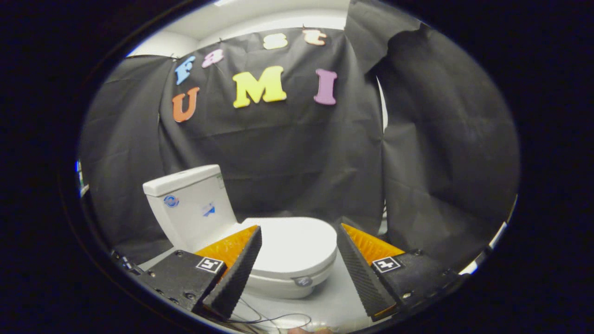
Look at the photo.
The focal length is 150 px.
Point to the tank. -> (190, 204)
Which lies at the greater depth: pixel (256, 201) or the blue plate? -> I don't see the blue plate anywhere in the frame.
